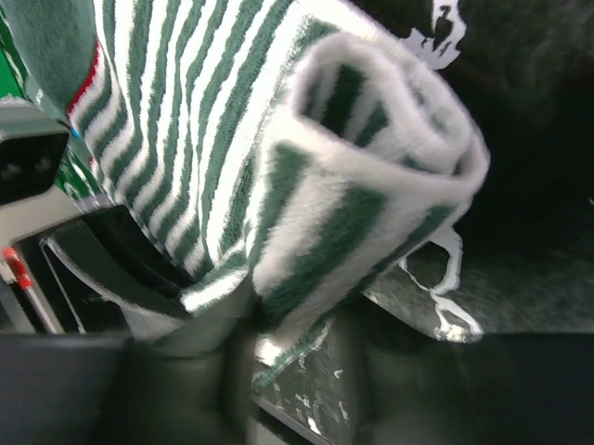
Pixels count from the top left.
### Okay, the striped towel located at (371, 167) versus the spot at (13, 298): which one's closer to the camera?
the striped towel located at (371, 167)

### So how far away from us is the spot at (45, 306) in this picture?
6.7 inches

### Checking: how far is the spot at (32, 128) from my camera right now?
6.6 inches

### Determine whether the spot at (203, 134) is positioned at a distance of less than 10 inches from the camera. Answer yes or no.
yes

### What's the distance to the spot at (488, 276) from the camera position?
4.6 inches

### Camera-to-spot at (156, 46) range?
6.5 inches

